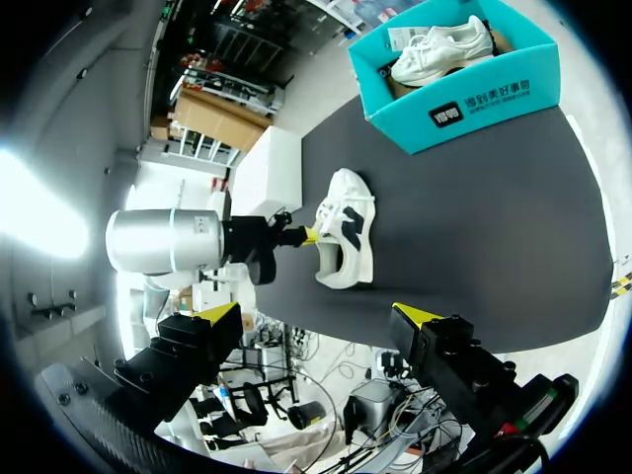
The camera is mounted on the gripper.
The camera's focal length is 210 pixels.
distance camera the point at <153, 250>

around 22.9 cm

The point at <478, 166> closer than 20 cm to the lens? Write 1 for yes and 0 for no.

0

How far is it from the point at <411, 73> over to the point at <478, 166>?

around 26.2 cm

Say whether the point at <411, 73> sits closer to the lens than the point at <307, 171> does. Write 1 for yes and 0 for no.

1

